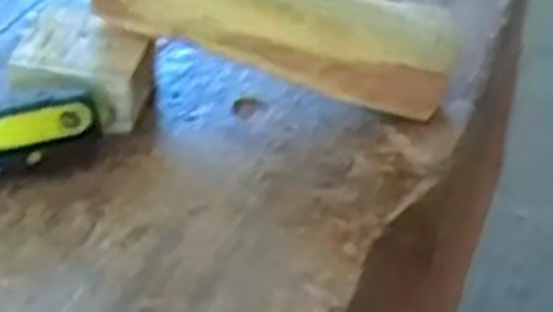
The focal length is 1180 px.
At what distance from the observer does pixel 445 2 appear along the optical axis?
0.71m

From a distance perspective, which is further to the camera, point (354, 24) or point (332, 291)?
point (354, 24)

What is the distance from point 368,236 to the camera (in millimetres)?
518

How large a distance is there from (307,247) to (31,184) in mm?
130

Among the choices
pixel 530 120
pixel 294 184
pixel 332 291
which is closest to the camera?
pixel 332 291

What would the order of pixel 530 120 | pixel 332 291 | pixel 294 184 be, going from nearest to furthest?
pixel 332 291
pixel 294 184
pixel 530 120

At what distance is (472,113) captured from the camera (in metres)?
0.61

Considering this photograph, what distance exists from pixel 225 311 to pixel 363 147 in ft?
0.43

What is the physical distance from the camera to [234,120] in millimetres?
585

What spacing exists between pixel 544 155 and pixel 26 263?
1260 mm

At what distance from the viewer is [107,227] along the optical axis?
51.6 centimetres

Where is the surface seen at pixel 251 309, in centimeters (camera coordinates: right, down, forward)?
(-1.0, 6.3, 48.0)

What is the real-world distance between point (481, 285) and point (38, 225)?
3.402 ft

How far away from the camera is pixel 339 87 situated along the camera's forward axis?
574mm

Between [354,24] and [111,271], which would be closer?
[111,271]

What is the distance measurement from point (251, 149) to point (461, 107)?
0.12 metres

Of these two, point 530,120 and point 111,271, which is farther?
point 530,120

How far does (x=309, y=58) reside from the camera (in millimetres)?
567

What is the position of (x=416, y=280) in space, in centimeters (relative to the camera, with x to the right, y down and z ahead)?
(6.4, 5.7, 53.9)

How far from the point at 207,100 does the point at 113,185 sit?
82mm

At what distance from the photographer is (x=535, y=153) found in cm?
165.9

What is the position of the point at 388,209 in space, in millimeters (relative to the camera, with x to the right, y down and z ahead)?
(51, 24, 533)

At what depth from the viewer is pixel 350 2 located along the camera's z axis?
570mm
